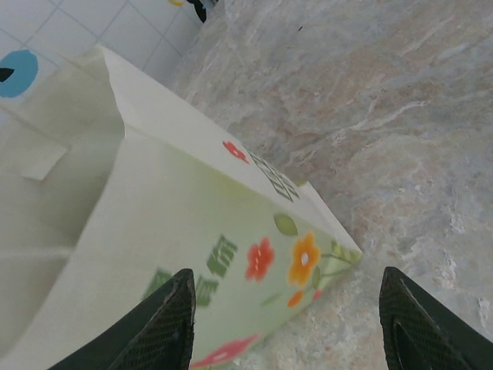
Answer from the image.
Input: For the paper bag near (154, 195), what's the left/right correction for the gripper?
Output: Approximately 0.060 m left.
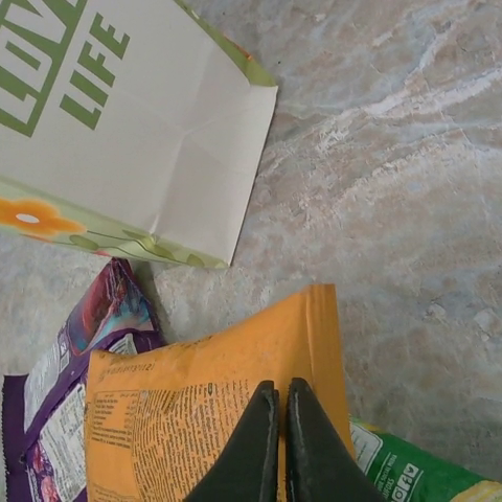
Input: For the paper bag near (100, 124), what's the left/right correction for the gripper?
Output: Approximately 0.076 m left.
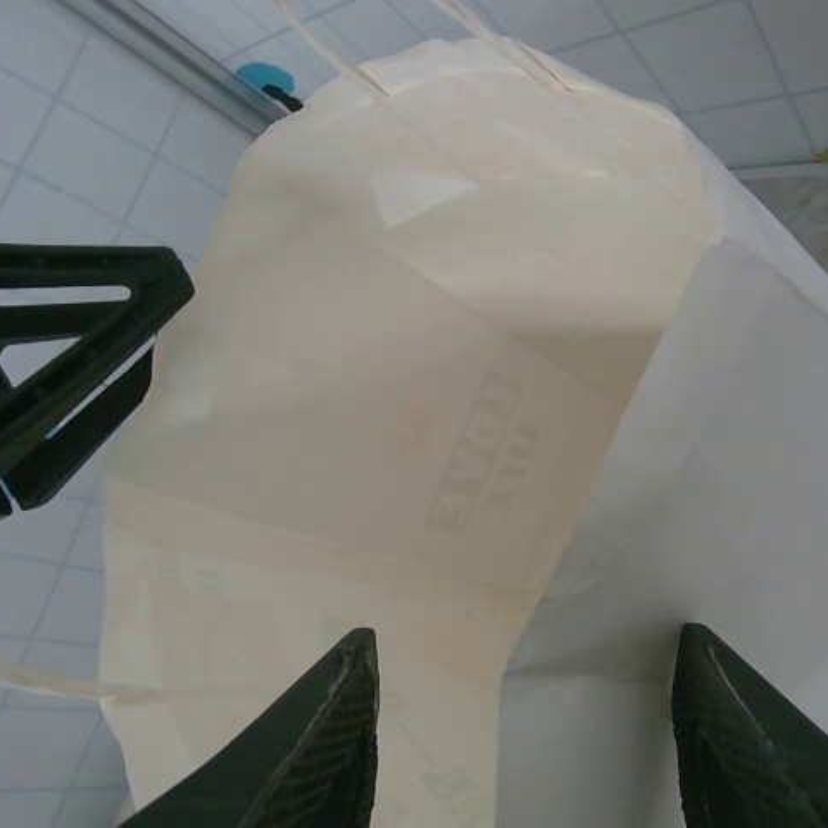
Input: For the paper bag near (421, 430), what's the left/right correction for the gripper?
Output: Approximately 0.039 m left.
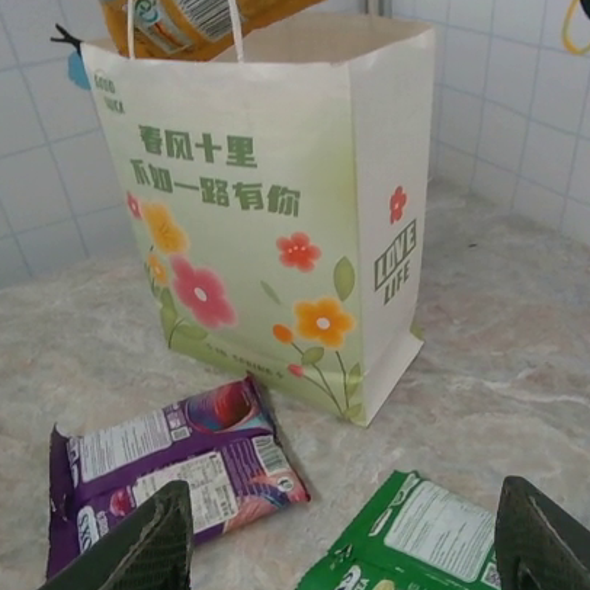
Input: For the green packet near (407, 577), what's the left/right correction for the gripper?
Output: Approximately 0.037 m right.
